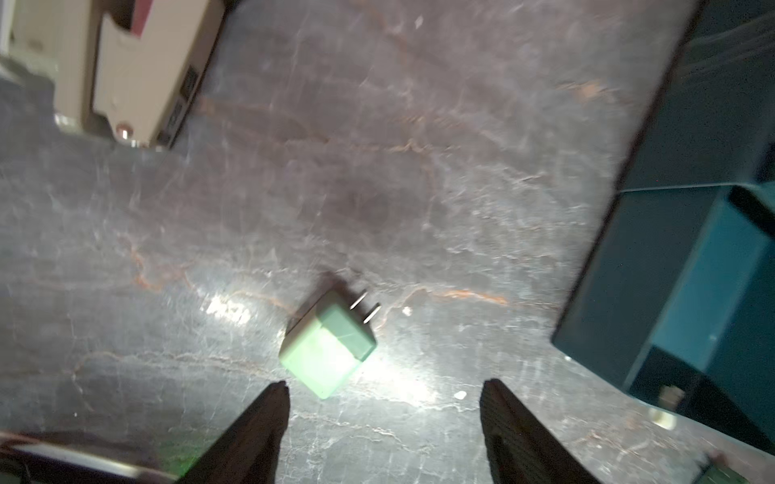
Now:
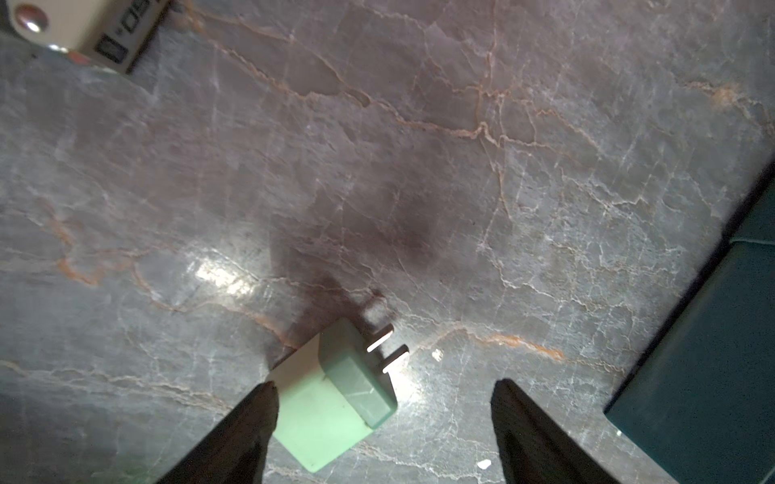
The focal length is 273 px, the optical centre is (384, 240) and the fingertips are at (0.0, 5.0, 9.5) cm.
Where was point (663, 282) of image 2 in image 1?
[575, 232]
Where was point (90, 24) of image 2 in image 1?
[155, 127]
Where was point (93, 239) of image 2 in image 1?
[156, 259]
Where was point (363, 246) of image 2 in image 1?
[339, 238]
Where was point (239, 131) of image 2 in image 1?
[244, 173]
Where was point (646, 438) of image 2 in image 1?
[591, 360]
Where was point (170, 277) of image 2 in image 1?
[209, 278]
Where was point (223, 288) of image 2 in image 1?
[245, 282]
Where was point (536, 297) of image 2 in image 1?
[475, 257]
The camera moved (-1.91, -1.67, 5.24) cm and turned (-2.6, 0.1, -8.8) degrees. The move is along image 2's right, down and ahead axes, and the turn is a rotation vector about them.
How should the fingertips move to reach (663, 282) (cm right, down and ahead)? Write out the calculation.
Match in image 1: (575, 232)
Lens distortion: small
Corrected for the turn = (575, 232) rotated by (2.6, -0.1, 8.8) degrees = (574, 249)
Shift in x = 574 − 663 = -89 px
Pixels from centre = 574 − 384 = 190 px
Depth = (focal length × move right − pixels from centre × move ahead) / shift = (273 × (-1.91) − 190 × 5.24) / (-89) = (-521.43 − 995.6) / (-89) = -1517.03 / (-89) = 17.0 cm
Right of the camera ≈ 17.5 cm
Down from the camera ≈ 2.5 cm
From the fingertips = (right, down, depth) − fingertips = (17.5, 2.5, 17.0) − (0.0, 5.0, 9.5) = (17.5, -2.5, 7.5) cm
If I closed now, would that point be between the fingertips? no
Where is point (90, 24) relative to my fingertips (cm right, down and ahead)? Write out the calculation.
Match in image 1: (155, 127)
Lens distortion: small
Corrected for the turn = (155, 127) rotated by (2.6, -0.1, 8.8) degrees = (170, 77)
Shift in x = 170 − 90 = 80 px
Pixels from centre = 170 − 384 = -214 px
Depth = (focal length × move right − pixels from centre × move ahead) / shift = (273 × (-1.91) − (-214) × 5.24) / 80 = (-521.43 − (-1121.36)) / 80 = 599.93 / 80 = 7.5 cm
Right of the camera ≈ -8.1 cm
Down from the camera ≈ -5.6 cm
From the fingertips = (right, down, depth) − fingertips = (-8.1, -5.6, 7.5) − (0.0, 5.0, 9.5) = (-8.1, -10.6, -2.0) cm
If I closed now, would that point be between the fingertips? no
